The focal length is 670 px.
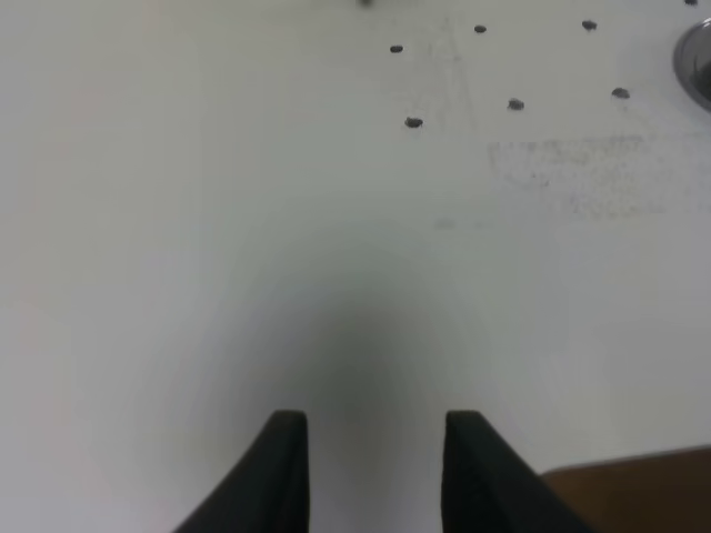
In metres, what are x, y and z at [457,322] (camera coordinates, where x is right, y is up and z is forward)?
(0.057, -0.033, 0.376)

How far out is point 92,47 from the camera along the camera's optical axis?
469 mm

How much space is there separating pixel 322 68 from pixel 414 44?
0.215 feet

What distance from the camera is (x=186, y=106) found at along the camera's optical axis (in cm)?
44.5

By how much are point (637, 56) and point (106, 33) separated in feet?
1.192

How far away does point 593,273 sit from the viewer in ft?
1.271

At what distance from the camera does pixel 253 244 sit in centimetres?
40.0

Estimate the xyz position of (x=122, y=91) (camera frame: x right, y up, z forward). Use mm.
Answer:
(-153, 114, 452)

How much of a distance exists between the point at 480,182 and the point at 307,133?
114 millimetres

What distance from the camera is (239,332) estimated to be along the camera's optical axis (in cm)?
37.5

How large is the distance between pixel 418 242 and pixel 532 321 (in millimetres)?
79

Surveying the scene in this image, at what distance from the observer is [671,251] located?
0.393 metres

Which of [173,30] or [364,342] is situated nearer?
[364,342]

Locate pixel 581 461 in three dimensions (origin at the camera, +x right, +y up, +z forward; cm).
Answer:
(11.4, -10.0, 34.2)

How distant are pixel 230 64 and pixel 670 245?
0.988ft

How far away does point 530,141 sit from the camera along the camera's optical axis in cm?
43.0

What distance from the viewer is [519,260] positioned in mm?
392

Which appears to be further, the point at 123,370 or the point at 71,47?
the point at 71,47

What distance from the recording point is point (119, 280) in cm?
39.1

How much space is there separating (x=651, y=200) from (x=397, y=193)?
0.500ft
